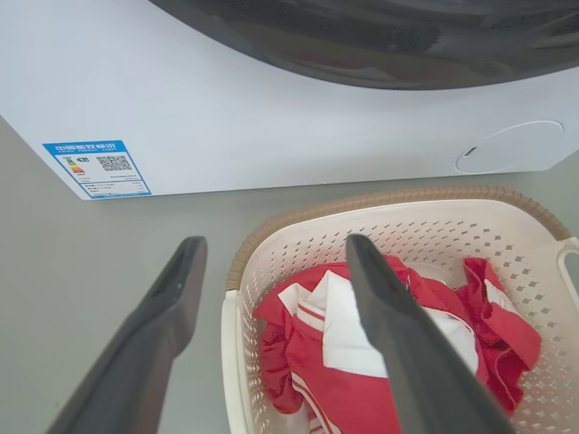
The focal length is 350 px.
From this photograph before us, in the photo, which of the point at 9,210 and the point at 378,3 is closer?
the point at 378,3

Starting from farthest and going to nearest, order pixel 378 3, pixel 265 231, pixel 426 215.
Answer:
1. pixel 426 215
2. pixel 265 231
3. pixel 378 3

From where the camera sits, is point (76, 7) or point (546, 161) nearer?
point (76, 7)

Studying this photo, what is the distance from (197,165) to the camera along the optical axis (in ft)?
1.140

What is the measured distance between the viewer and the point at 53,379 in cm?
34.7

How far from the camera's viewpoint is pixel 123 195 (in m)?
0.391

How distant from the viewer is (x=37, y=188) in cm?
41.3

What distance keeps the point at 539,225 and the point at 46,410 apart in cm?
50.2

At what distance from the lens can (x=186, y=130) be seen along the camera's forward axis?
28.9 cm

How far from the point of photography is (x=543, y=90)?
28.3 cm

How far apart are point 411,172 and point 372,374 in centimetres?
22.9

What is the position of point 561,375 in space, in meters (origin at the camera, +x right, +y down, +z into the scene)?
(0.243, 0.142, 0.318)

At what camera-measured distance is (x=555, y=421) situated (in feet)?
1.011

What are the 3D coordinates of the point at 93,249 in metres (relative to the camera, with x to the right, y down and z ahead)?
(-0.223, 0.037, 0.394)

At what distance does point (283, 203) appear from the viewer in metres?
0.431

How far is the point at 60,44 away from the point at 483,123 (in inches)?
13.58

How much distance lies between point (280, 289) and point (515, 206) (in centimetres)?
23.6

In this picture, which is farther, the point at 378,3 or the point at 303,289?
the point at 303,289

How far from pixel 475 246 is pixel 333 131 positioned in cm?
20.3

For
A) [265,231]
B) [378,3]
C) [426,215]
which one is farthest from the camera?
[426,215]

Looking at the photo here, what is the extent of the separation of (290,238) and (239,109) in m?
0.123

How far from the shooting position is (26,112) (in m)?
0.248

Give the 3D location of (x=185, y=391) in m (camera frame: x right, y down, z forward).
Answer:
(-0.104, 0.174, 0.356)
